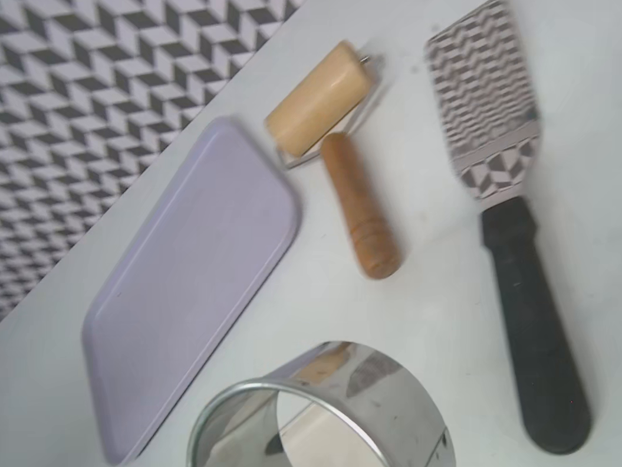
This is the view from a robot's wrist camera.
Depth of point x=32, y=214 from the viewer? Answer in mm. Answer in JSON.
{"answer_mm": 660}
Could you estimate how far point x=438, y=115 is from the camera? Answer in mm. Answer in JSON.
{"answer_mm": 280}
I need to know which is nearer the camera, point x=507, y=276 or point x=438, y=294. Answer in JSON.
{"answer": "point x=507, y=276"}
What depth would a depth sensor at the camera report for point x=528, y=395? Answer in mm. Answer in JSON.
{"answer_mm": 169}
